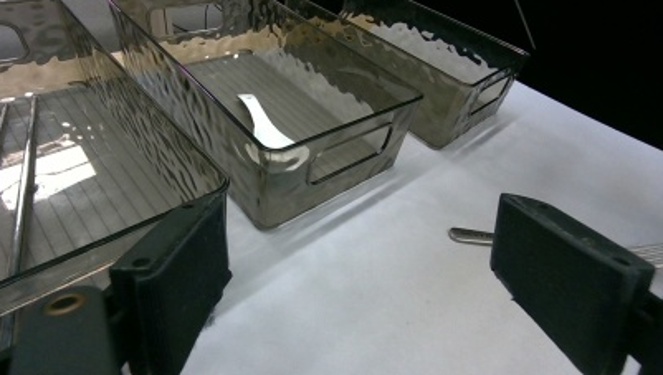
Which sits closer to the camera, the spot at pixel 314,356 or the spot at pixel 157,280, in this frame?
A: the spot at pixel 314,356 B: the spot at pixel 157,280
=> B: the spot at pixel 157,280
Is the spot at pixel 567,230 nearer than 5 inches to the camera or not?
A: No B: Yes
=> B: Yes
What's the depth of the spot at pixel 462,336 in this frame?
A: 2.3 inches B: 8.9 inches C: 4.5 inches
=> B: 8.9 inches
